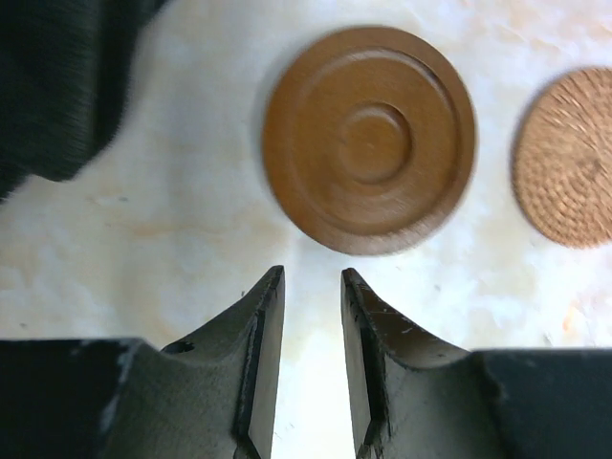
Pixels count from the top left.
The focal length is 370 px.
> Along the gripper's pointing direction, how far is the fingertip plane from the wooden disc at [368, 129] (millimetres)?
76 millimetres
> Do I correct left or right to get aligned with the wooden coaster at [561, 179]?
right
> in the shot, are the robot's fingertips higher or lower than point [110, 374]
higher
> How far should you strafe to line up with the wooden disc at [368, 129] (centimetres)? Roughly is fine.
right 3 centimetres
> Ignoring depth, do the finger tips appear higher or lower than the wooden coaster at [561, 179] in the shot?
lower
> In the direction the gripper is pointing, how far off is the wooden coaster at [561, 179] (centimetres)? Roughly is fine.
7 centimetres
